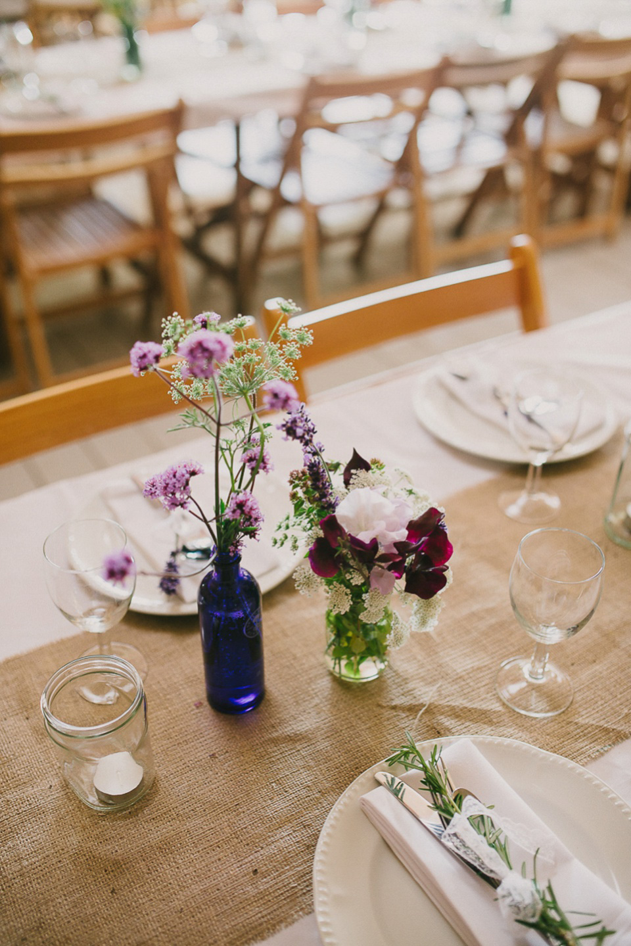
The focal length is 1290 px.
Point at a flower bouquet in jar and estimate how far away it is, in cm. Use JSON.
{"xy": [364, 553], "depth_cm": 101.7}
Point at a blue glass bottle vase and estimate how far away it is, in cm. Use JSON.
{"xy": [232, 637], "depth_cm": 108.5}
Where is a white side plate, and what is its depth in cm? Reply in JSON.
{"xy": [175, 603], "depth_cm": 121.8}
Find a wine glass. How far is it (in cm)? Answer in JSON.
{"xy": [549, 614], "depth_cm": 109.4}
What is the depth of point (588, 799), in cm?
103.3
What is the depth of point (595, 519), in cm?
134.6
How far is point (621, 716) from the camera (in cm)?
112.7
